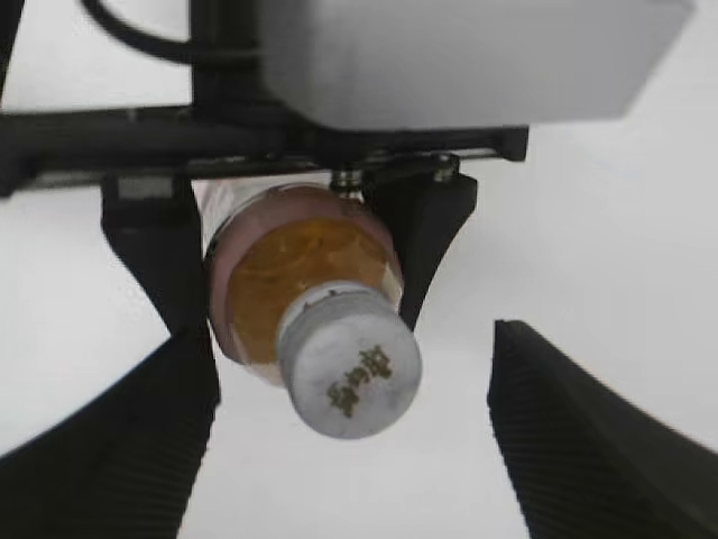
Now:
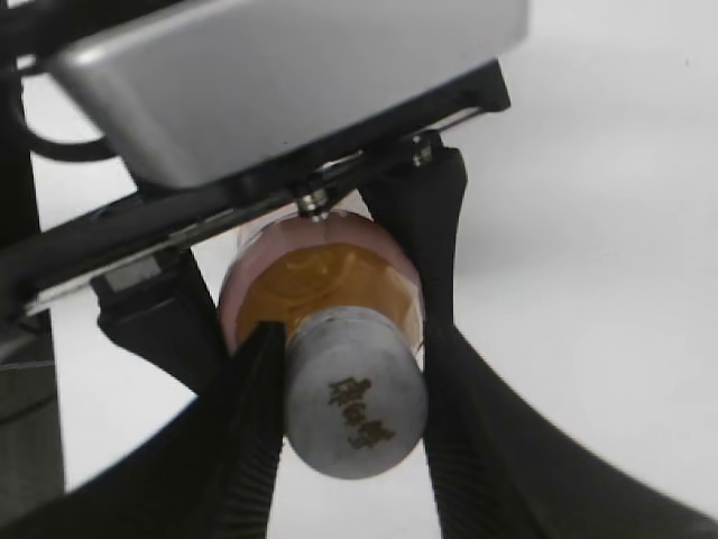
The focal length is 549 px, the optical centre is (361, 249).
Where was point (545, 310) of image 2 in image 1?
[462, 351]
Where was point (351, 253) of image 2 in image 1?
[358, 238]
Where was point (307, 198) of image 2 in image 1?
[343, 174]
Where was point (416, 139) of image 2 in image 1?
[444, 158]
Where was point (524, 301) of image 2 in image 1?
[447, 337]
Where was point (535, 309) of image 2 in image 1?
[454, 347]
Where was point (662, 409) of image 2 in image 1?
hidden
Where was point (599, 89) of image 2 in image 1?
[568, 171]
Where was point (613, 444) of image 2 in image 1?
[481, 489]
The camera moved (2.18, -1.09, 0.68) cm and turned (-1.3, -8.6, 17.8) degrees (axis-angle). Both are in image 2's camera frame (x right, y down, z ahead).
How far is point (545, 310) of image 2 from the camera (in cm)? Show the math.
In image 1: (462, 351)
Lens distortion: small
Without the rotation = (462, 351) rotated by (1.3, 8.6, -17.8) degrees = (575, 292)
Disparity in x = 575 − 545 = 30 px
Pixels from centre = 575 − 361 = 214 px
Depth = (focal length × move right − pixels from centre × move ahead) / disparity = (549 × 2.18 − 214 × 0.68) / 30 = (1196.82 − 145.52) / 30 = 1051.3 / 30 = 35.0 cm
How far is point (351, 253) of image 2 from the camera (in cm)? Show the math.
In image 1: (358, 238)
Lens distortion: small
Without the rotation = (358, 238) rotated by (1.3, 8.6, -17.8) degrees = (434, 214)
Disparity in x = 434 − 351 = 83 px
Pixels from centre = 434 − 361 = 73 px
Depth = (focal length × move right − pixels from centre × move ahead) / disparity = (549 × 2.18 − 73 × 0.68) / 83 = (1196.82 − 49.64) / 83 = 1147.18 / 83 = 13.8 cm
